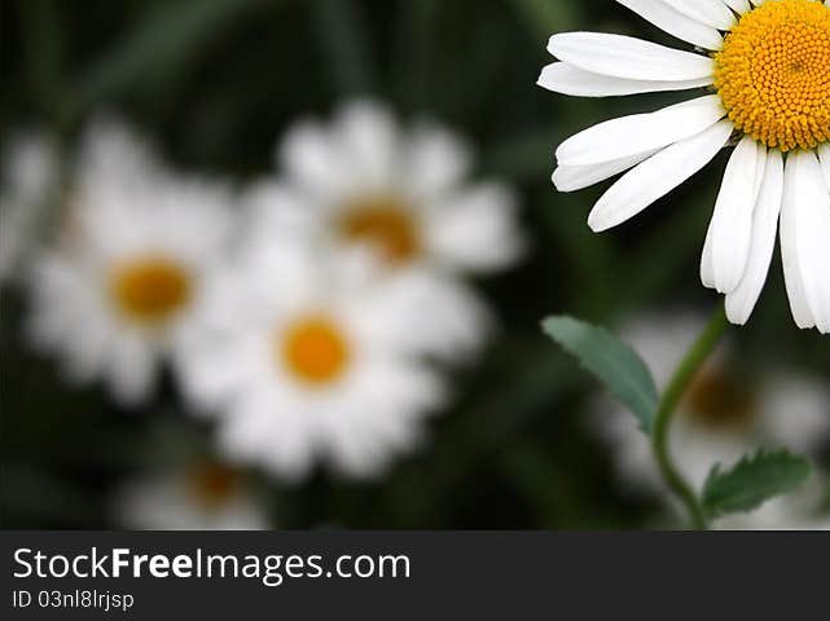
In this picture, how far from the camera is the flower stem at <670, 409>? 8.4 inches
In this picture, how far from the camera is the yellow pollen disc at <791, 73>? 7.8 inches
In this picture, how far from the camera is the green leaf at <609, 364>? 8.5 inches
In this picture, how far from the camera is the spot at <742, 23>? 8.0 inches
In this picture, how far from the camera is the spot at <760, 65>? 7.9 inches
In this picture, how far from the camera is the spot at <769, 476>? 8.6 inches
